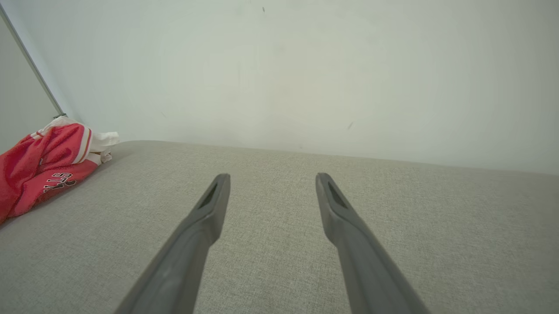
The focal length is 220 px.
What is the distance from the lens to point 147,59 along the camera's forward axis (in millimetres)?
568

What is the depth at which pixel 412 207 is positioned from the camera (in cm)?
23.9

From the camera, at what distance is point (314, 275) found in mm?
182

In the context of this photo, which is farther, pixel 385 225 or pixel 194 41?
pixel 194 41

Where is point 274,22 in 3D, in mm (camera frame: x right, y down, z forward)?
(-7, -264, 418)

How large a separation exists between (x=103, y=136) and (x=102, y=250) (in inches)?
10.05

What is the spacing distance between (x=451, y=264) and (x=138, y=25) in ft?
2.441

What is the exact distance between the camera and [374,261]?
63 millimetres

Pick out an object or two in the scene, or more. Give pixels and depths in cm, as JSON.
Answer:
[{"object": "garment", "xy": [44, 163], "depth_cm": 32.9}]

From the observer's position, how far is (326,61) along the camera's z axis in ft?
1.385

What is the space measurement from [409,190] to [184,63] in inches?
22.03

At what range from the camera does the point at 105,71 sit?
64.6 cm

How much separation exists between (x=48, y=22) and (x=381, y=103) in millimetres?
999

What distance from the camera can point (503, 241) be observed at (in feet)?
0.628

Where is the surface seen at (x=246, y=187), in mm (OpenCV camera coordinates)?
(-44, 44, 295)

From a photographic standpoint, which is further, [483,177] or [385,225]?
[483,177]

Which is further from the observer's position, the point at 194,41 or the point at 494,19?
the point at 194,41

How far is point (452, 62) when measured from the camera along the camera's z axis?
13.92 inches
